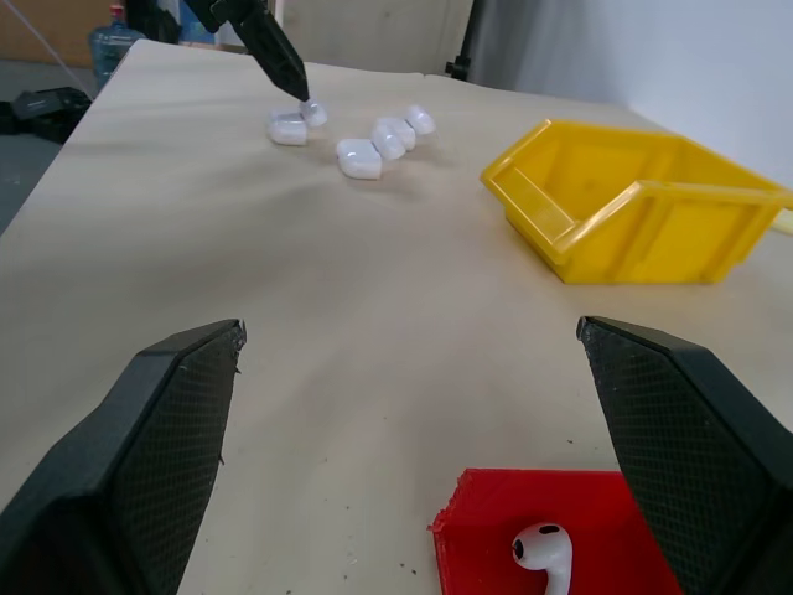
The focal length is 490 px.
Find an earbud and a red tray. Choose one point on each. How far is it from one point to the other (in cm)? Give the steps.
Earbud: pixel (540, 546), depth ≈ 15.0 cm
Red tray: pixel (475, 513), depth ≈ 15.7 cm
Offset in the image plane ≈ 2.0 cm
Depth offset = 15.7 − 15.0 = 0.7 cm
Total distance = √(offset in the image plane² + depth offset²) = √(2.0² + 0.7²) = 2.1 cm
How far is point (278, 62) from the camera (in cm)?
34.9
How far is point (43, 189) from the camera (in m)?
0.303
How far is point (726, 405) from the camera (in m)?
0.065
